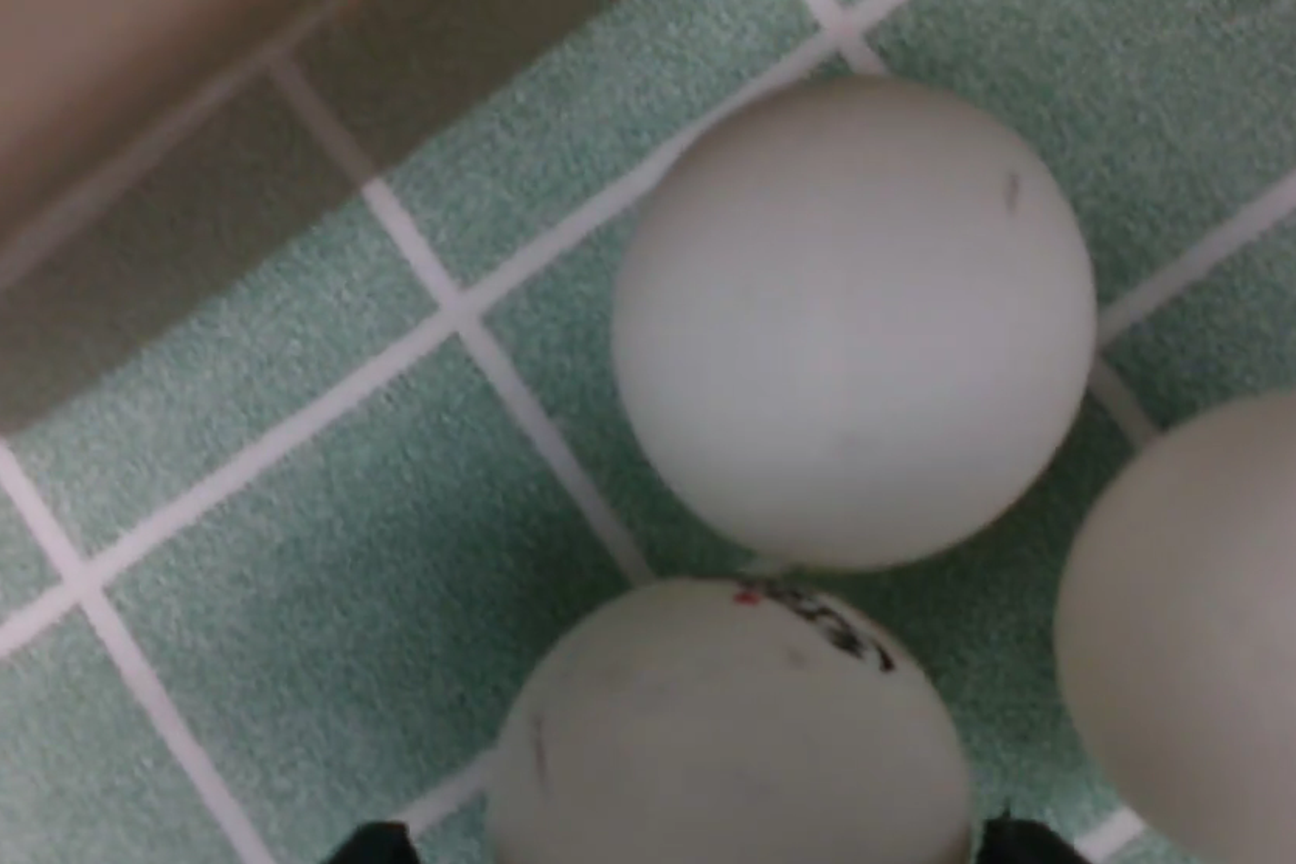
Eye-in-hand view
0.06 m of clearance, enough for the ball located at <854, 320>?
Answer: yes
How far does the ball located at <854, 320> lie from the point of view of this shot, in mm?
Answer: 109
